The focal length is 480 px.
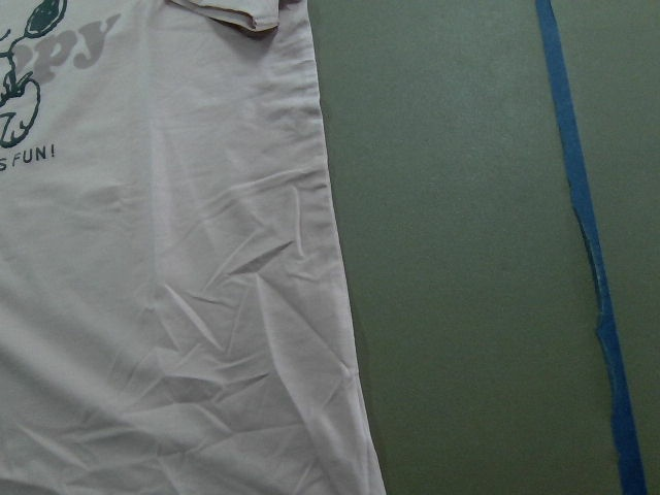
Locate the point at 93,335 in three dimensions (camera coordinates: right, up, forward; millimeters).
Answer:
(-141, -53, 282)

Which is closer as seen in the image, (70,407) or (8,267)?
(70,407)

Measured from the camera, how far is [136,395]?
0.871ft

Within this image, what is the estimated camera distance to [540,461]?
0.220m

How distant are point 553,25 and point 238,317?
0.254 m

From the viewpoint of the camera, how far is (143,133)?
32.0 centimetres

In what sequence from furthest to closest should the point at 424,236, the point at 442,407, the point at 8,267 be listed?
the point at 8,267, the point at 424,236, the point at 442,407

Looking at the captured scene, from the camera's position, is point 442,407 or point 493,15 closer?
point 442,407

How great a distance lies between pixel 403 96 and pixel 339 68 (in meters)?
0.047

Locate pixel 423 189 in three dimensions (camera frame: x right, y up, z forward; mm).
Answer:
(52, 32, 271)

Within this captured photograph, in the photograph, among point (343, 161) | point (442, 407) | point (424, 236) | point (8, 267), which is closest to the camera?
point (442, 407)

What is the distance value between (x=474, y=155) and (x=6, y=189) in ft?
1.023

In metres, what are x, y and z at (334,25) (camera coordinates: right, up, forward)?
(0.002, 0.147, 0.317)

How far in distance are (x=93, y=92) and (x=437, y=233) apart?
262mm

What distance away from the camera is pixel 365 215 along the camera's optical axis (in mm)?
273

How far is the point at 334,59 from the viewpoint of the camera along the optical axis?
1.014ft

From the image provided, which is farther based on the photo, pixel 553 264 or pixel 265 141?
pixel 265 141

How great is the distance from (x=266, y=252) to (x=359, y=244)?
54 millimetres

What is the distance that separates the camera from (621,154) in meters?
0.255

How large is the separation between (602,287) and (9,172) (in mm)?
380

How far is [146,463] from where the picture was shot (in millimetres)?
254

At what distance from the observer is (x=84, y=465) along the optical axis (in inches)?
10.21

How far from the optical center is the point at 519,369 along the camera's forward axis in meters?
0.233
